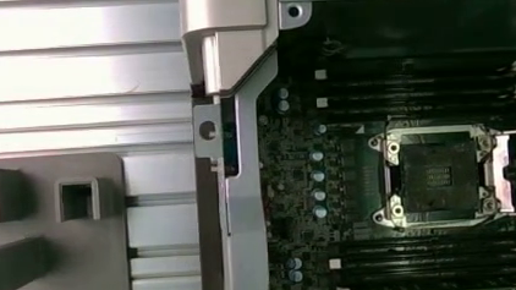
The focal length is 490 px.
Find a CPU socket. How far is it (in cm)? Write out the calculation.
Pixel: (437, 187)
Edge pixels: (385, 179), (486, 174)
Size in the image = sqrt((486 - 385)^2 + (179 - 174)^2) = 101 px
Actual size: about 7.6 cm
Depth = focal length * actual size / size in the image = 490 * 7.6 / 101 = 36.9 cm
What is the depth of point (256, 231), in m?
0.21
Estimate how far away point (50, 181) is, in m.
0.37
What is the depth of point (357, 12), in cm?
23.6
